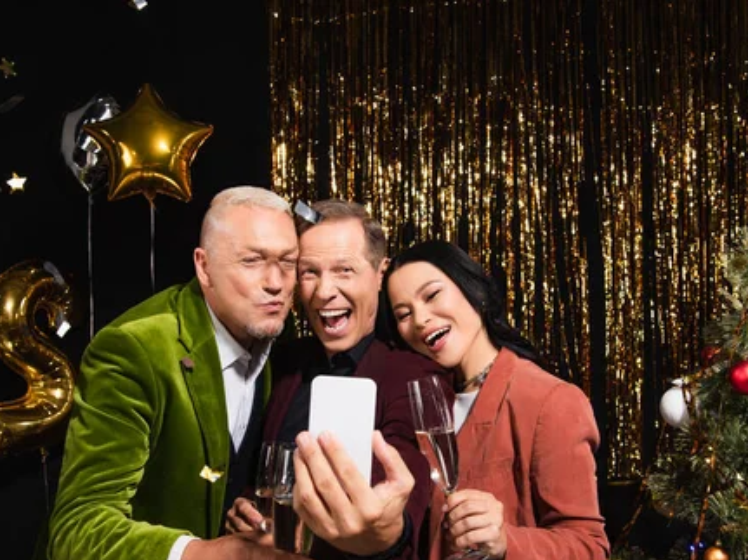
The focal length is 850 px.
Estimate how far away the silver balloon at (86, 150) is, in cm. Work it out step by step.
Endpoints: (107, 95), (88, 192)
Actual size ≈ 33.5 cm
Size in the image = sqrt((107 - 88)^2 + (192 - 95)^2) = 99 px
Depth = focal length * actual size / size in the image = 850 * 33.5 / 99 = 287.6 cm
